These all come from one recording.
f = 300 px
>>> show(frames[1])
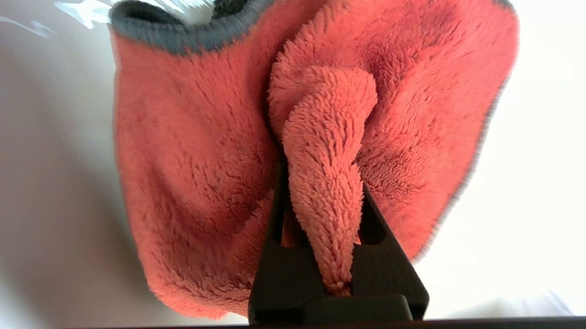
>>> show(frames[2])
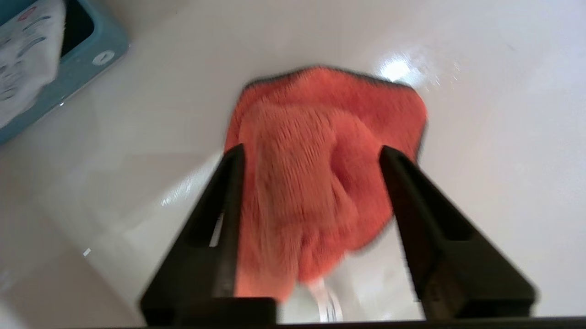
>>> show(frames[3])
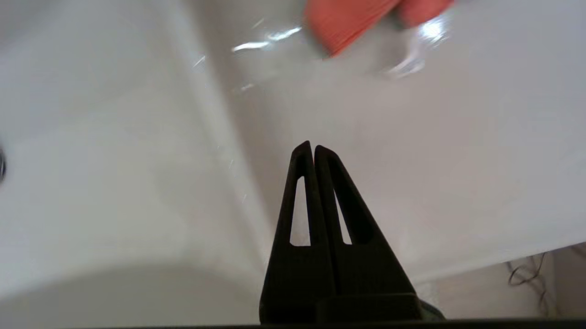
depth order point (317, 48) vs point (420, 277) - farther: point (420, 277)
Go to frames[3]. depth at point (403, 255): 26.9 cm
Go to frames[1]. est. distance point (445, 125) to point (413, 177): 2.7 cm
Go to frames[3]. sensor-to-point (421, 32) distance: 21.7 cm
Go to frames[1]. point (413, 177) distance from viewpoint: 12.7 cm
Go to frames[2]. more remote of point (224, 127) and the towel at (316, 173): point (224, 127)
